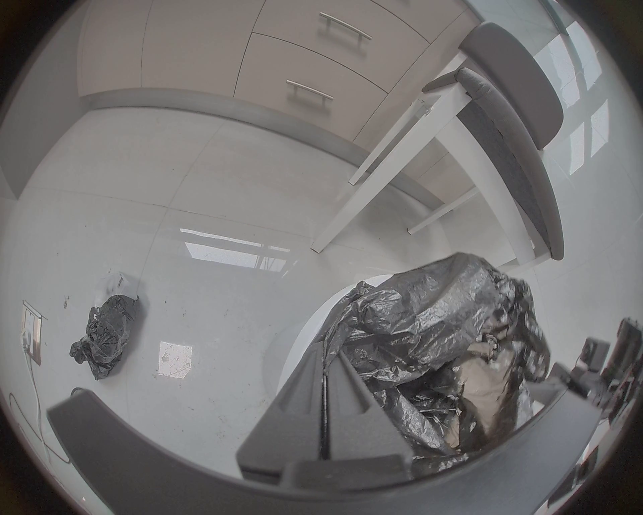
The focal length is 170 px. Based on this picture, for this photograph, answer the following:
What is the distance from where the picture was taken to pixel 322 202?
528 millimetres

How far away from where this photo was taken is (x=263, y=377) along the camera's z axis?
272 millimetres

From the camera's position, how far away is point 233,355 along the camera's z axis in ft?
0.871

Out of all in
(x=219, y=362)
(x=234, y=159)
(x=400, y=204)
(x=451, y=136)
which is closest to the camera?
(x=451, y=136)

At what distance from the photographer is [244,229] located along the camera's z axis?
0.374 m

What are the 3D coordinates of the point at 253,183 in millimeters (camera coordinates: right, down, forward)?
(-188, -204, 436)

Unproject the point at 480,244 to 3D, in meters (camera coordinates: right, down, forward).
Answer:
(0.859, -0.067, 0.725)

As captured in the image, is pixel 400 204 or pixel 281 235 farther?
pixel 400 204

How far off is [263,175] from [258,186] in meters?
0.052

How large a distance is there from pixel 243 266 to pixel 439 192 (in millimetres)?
961

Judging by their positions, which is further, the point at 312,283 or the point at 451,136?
the point at 312,283

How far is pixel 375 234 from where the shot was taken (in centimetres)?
58.4

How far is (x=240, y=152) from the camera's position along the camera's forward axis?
0.459 meters

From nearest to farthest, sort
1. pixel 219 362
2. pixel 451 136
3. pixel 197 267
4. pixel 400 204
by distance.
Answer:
pixel 451 136
pixel 219 362
pixel 197 267
pixel 400 204

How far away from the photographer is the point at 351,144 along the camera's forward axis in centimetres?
62.4

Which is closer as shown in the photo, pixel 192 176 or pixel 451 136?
pixel 451 136

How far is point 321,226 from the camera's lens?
1.582ft

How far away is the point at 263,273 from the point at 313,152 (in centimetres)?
54.3

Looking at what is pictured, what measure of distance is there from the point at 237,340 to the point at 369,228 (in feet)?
1.670

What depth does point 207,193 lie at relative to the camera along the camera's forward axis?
361 mm

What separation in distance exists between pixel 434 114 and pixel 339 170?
0.538 meters

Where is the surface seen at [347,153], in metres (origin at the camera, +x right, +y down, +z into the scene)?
(0.111, -0.447, 0.670)
